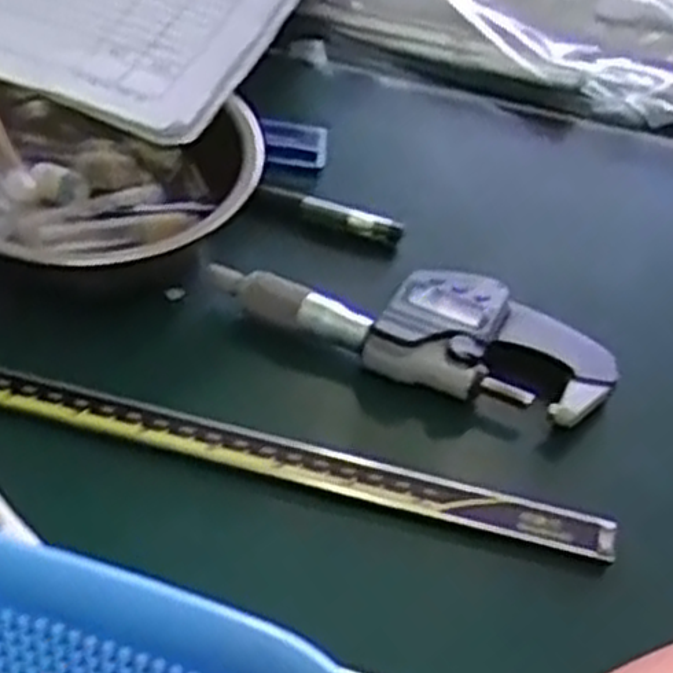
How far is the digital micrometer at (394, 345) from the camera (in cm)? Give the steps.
Edges: (210, 265), (616, 382)
Physical size: about 16.4 cm
Apparent size = sqrt((616 - 210)^2 + (382 - 265)^2) = 423 px
Focal length: about 1040 px
Distance from the camera = focal length * physical size / apparent size = 1040 * 16.4 / 423 = 40.3 cm
